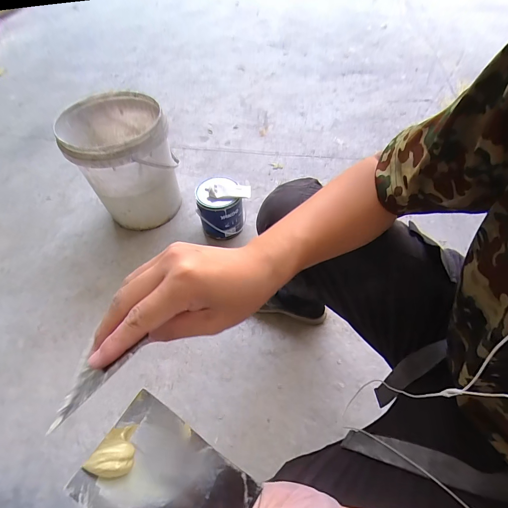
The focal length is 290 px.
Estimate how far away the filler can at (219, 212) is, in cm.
95.4
